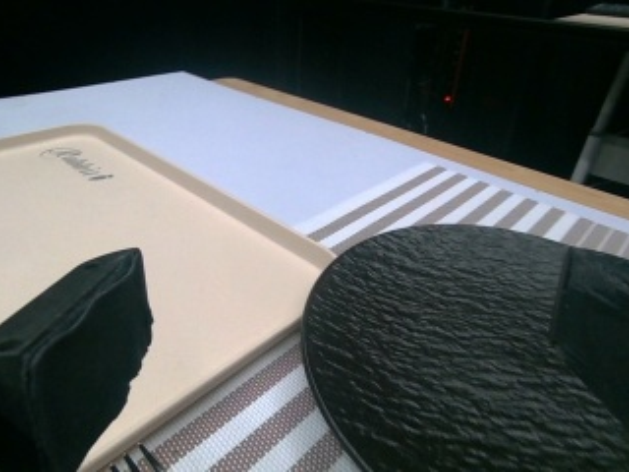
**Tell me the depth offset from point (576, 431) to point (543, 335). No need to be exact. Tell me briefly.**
It's 0.05 metres farther away.

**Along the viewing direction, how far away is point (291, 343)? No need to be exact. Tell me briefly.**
Roughly 0.23 metres from the viewpoint.

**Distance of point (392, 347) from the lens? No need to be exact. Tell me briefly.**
The camera is 0.21 metres from point (392, 347).

